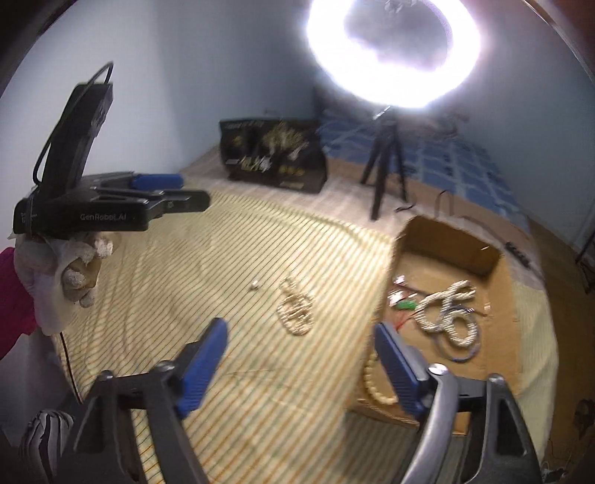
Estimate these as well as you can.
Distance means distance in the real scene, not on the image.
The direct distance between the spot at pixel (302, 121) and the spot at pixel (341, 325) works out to 34.4 cm.
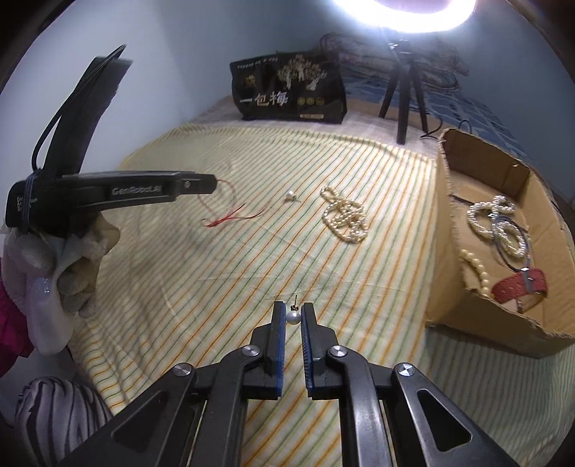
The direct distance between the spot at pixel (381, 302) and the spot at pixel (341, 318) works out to 3.3 cm.
